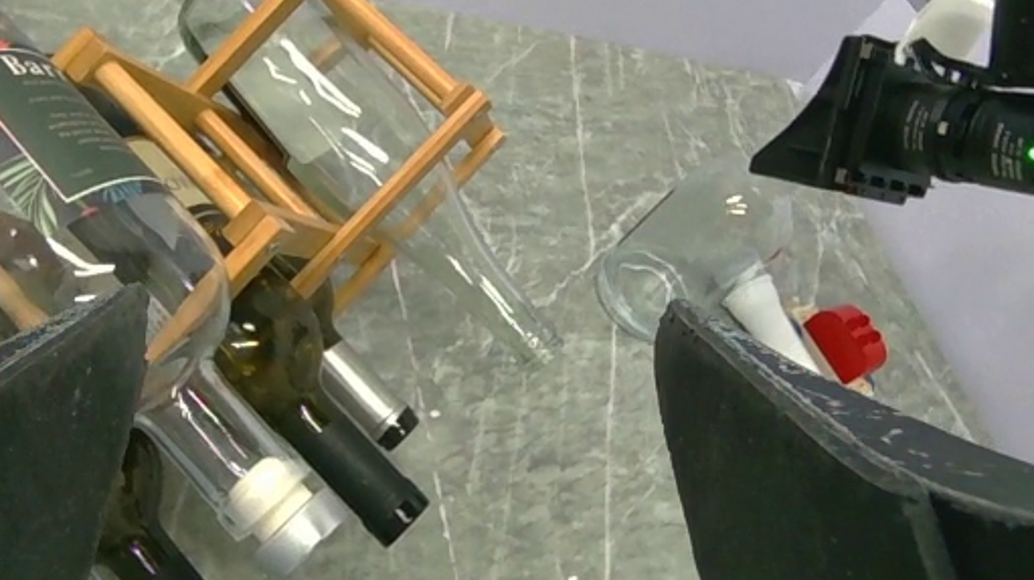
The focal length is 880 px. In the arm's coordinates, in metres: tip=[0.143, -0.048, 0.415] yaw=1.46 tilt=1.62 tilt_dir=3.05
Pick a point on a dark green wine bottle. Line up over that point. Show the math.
Dark green wine bottle: at (274, 342)
Spot straight below the gripper: below the image
Error right in the image: about 0.022 m
Error up in the image: about 0.136 m
Image right, in the arm's axes = (cos(yaw), sin(yaw)) = (cos(1.46), sin(1.46)) = (0.111, 0.994)
Image up, in the arm's axes = (-sin(yaw), cos(yaw)) = (-0.994, 0.111)
Move = error right * image right + error up * image up = 0.022 * (0.111, 0.994) + 0.136 * (-0.994, 0.111) = (-0.133, 0.037) m
Goal = tip + move = (0.143, -0.048) + (-0.133, 0.037) = (0.010, -0.011) m
Distance to move = sqrt((-0.133)^2 + 0.037^2) = 0.138 m
Lined up before the move (within 0.02 m)? 0.138 >= 0.02, so no
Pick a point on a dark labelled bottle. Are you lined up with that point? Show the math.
Dark labelled bottle: at (142, 554)
Spot straight below the gripper: below the image
Error right in the image: about -0.009 m
Error up in the image: about 0.062 m
Image right, in the arm's axes = (cos(yaw), sin(yaw)) = (cos(1.46), sin(1.46)) = (0.111, 0.994)
Image up, in the arm's axes = (-sin(yaw), cos(yaw)) = (-0.994, 0.111)
Move = error right * image right + error up * image up = -0.009 * (0.111, 0.994) + 0.062 * (-0.994, 0.111) = (-0.063, -0.002) m
Goal = tip + move = (0.143, -0.048) + (-0.063, -0.002) = (0.080, -0.050) m
Distance to move = sqrt((-0.063)^2 + (-0.002)^2) = 0.063 m
Lined up (within 0.02 m)? 0.063 >= 0.02, so no
